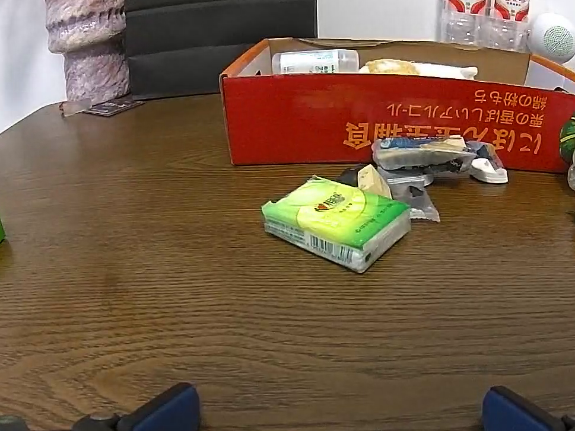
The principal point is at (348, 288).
What are the camera-frame x, y, z coordinates of the green tissue pack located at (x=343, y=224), in inches? The axes are x right, y down, z forward. (0.0, -1.1, 8.7)
